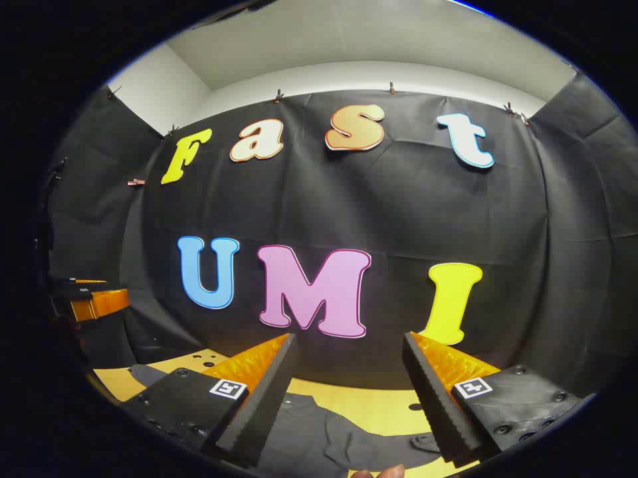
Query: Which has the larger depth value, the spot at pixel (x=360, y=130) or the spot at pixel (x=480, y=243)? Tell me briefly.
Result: The spot at pixel (x=360, y=130) is further away.
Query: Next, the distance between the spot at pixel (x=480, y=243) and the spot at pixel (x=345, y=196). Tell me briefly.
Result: Somewhere around 430 mm.
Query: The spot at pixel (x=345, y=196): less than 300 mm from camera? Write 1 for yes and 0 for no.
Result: 0
